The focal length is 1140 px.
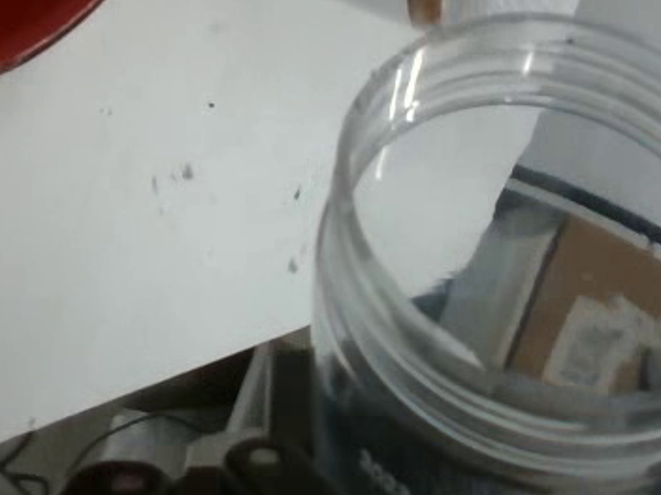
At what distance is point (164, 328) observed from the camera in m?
0.496

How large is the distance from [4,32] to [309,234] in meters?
0.320

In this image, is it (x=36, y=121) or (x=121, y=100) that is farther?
(x=121, y=100)

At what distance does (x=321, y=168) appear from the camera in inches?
21.86

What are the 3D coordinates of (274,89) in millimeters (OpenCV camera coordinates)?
(-24, -68, 487)

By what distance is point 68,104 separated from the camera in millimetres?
381

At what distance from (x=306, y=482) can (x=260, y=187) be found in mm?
386

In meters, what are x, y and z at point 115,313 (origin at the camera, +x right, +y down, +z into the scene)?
(-0.087, 0.027, 0.459)

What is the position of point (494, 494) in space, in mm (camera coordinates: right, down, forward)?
(23, 34, 157)

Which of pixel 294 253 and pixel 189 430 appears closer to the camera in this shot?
pixel 294 253

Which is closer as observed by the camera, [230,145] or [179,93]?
[179,93]

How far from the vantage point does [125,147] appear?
417 millimetres

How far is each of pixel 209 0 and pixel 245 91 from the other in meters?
0.055

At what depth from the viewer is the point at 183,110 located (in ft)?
1.439

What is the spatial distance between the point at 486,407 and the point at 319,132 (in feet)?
1.303

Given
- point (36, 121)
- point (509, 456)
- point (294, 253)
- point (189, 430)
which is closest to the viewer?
point (509, 456)

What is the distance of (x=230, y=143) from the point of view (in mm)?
478

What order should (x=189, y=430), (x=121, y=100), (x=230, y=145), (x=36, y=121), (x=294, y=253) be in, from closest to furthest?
(x=36, y=121), (x=121, y=100), (x=230, y=145), (x=294, y=253), (x=189, y=430)

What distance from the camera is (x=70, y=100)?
1.252 feet

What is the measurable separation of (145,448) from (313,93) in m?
1.028

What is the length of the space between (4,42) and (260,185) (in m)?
0.254

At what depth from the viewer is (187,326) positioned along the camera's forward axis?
0.511 metres

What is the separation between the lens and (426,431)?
15.5 cm
